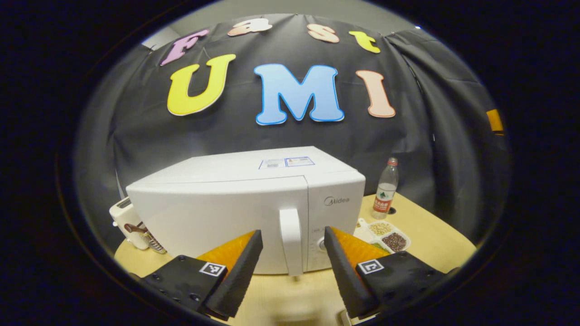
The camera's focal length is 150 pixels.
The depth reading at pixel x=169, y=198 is 0.149 metres.
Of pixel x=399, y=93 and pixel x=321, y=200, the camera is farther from pixel x=399, y=93.
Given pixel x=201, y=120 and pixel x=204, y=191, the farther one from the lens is pixel x=201, y=120.
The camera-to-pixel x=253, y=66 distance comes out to 0.459 metres.
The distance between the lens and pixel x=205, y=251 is 0.185 metres.
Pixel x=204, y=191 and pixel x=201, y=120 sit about 0.463 metres from each other.
